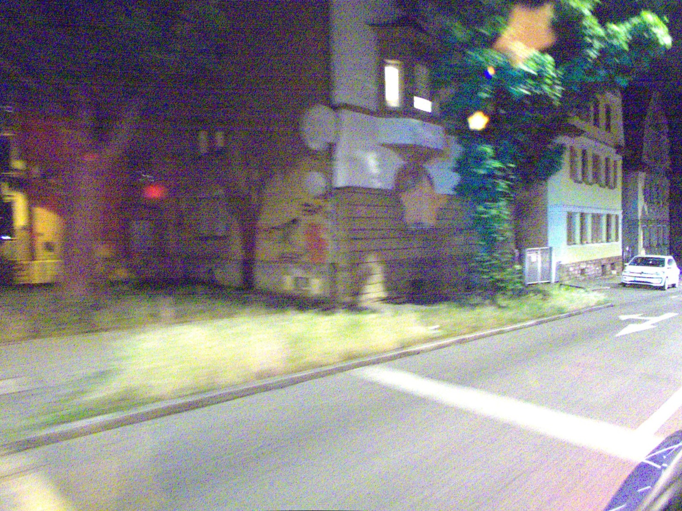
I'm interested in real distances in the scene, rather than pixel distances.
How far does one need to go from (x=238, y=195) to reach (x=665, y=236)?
34.3m

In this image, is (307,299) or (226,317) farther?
(307,299)

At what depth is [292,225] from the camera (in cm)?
1242

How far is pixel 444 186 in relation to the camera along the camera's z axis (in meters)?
13.7

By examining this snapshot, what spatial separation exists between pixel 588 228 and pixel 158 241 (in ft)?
68.4

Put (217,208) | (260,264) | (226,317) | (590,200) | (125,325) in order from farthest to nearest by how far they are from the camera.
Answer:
(590,200)
(217,208)
(260,264)
(226,317)
(125,325)

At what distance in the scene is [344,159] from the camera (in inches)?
421

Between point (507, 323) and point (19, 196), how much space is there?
19917 mm

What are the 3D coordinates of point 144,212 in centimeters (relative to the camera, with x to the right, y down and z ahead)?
(-875, -183, 1827)

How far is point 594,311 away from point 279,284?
8.53m

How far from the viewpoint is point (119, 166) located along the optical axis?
1811 centimetres

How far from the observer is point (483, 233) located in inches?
405

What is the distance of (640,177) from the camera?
29351 mm

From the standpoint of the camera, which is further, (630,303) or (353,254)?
(630,303)

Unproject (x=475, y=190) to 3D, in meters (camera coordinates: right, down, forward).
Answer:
(3.28, -1.53, 10.59)

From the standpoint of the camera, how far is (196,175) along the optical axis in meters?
17.0

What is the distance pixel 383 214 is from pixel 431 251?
241cm

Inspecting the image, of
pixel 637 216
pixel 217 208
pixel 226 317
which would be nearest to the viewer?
pixel 226 317

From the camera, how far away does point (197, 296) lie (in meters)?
10.1

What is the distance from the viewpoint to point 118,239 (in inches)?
718

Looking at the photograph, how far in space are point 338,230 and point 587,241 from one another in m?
16.8

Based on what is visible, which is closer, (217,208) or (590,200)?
(217,208)

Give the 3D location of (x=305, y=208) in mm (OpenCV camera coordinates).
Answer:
(-1000, -1271, 11907)
